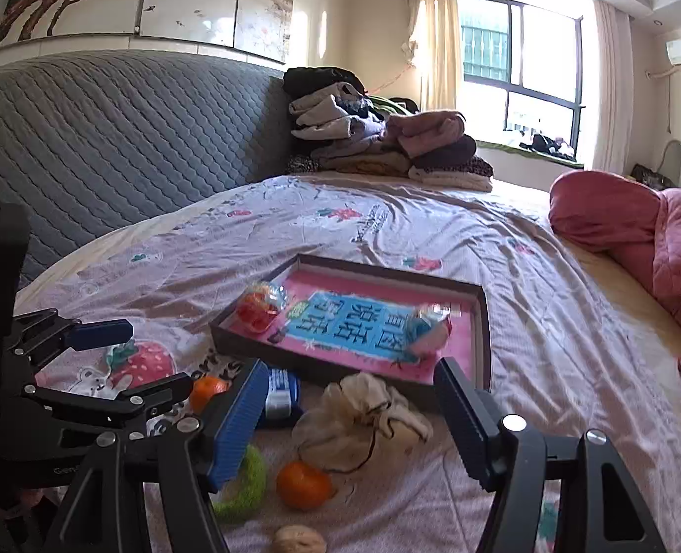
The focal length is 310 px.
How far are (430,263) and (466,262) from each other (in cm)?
7.4

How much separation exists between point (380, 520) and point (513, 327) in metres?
0.315

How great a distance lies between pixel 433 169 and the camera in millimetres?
1237

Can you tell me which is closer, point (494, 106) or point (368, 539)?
point (368, 539)

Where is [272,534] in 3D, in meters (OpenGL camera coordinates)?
(-0.049, -0.177, -0.149)

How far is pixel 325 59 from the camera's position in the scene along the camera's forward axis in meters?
2.126

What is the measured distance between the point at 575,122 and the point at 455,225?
10.967 feet

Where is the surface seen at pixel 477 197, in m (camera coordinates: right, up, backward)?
(0.531, 0.312, -1.073)

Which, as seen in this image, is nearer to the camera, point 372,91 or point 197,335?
point 197,335

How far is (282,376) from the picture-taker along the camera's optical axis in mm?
266

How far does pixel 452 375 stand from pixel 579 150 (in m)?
3.786

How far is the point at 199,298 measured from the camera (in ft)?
1.362

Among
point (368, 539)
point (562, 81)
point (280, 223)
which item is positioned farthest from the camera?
point (562, 81)

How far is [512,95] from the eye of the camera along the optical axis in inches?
101.73

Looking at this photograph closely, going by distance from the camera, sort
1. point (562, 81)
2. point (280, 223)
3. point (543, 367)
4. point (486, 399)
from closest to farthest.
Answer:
point (486, 399), point (543, 367), point (280, 223), point (562, 81)

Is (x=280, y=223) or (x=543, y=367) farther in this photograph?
(x=280, y=223)

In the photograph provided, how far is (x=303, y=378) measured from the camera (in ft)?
0.959

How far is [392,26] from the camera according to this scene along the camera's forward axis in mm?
2147

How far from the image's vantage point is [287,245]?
23.58 inches

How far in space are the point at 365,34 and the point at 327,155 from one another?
1.989 metres

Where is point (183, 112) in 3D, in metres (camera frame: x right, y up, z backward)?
(-0.543, 0.563, -0.832)

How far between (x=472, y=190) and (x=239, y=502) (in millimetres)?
1340

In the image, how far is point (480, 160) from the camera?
1239mm
